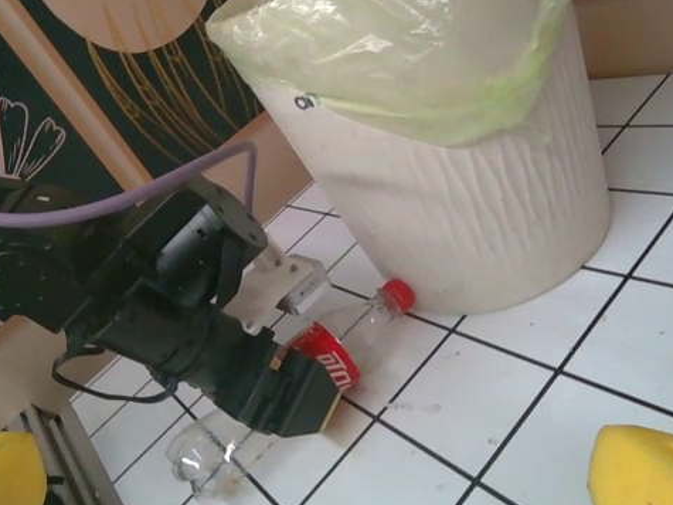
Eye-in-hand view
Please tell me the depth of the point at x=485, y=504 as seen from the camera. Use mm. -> About 355 millimeters.
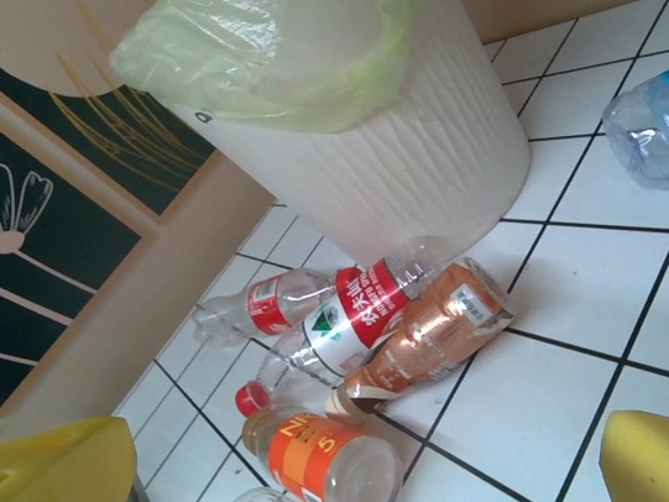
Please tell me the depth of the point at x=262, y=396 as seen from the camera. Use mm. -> About 444 millimeters.
